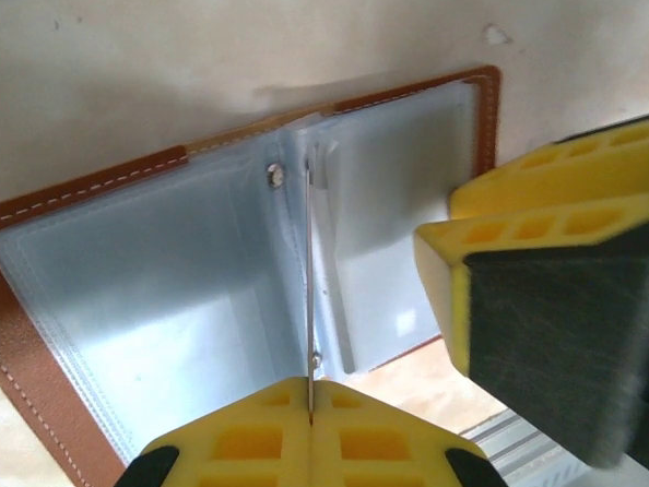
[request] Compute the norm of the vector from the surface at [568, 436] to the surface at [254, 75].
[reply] 11.3 centimetres
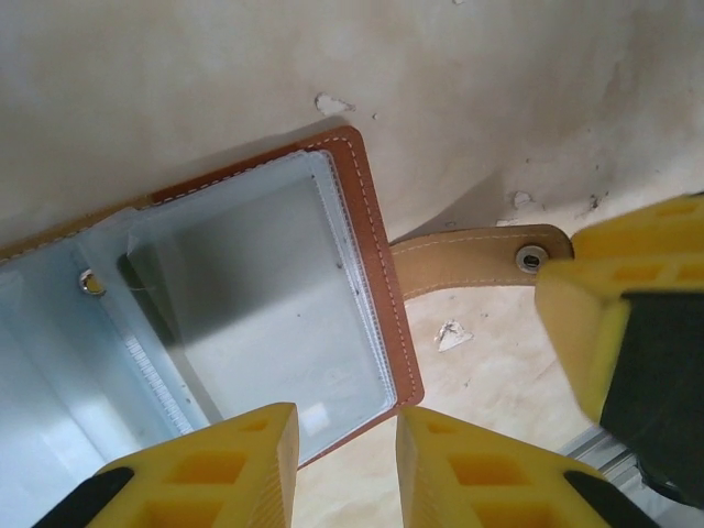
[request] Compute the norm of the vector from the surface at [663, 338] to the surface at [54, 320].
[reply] 12.9 centimetres
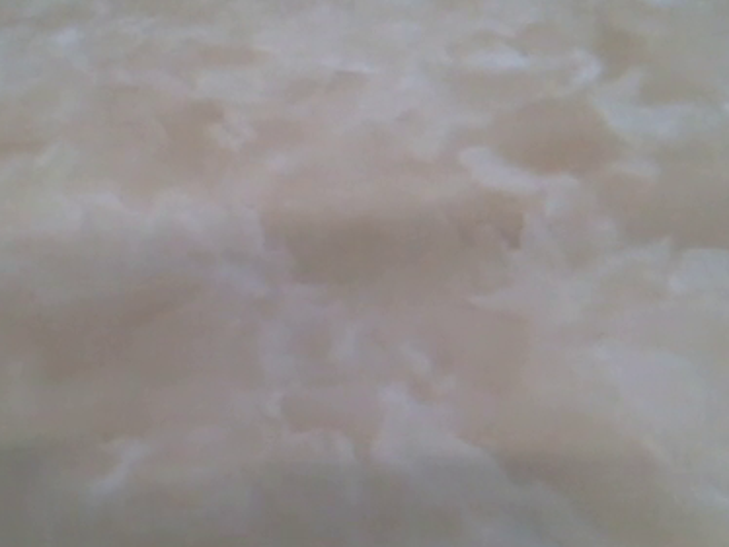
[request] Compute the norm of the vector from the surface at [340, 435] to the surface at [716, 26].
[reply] 21.1 centimetres
